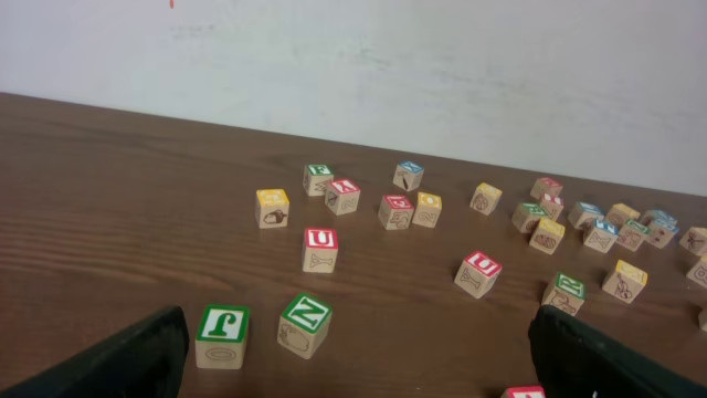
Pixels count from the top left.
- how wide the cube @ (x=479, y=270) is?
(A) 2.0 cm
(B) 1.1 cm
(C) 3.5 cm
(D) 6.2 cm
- C
